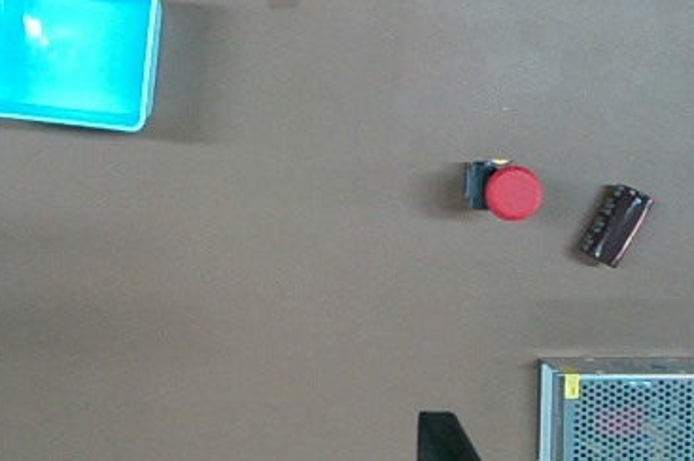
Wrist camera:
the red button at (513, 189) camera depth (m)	0.504
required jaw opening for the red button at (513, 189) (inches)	1.5
